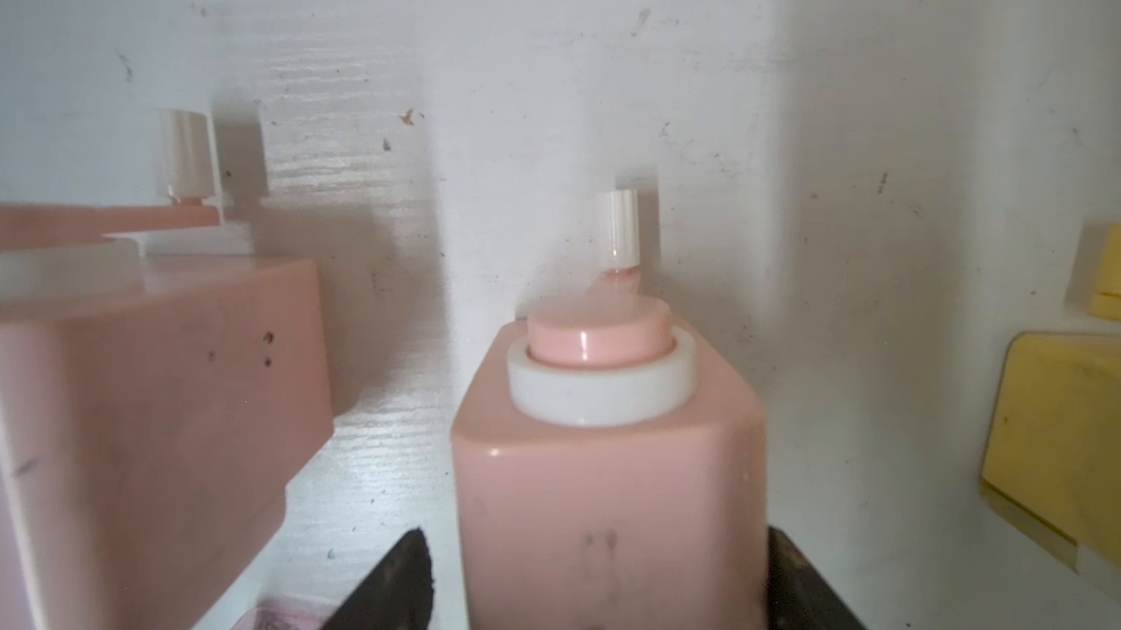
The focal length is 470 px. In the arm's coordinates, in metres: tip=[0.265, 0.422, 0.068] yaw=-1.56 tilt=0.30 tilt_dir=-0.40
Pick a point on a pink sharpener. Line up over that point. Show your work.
Pink sharpener: pixel (606, 502)
Where the gripper would land: (589, 566)
Offset right in the image ≈ -0.001 m
Offset up in the image ≈ 0.026 m
Image right, in the arm's axes = (cos(yaw), sin(yaw)) = (cos(-1.56), sin(-1.56)) = (0.011, -1.000)
Image up, in the arm's axes = (-sin(yaw), cos(yaw)) = (1.000, 0.011)
Move = offset right · image right + offset up · image up = -0.001 · (0.011, -1.000) + 0.026 · (1.000, 0.011) = (0.026, 0.001) m
New position = tip + move = (0.265, 0.422) + (0.026, 0.001) = (0.291, 0.423) m
Length of the move = √(0.026² + 0.001²) = 0.026 m
Lined up to begin with (within 0.02 m)? 0.026 ≥ 0.02, so no
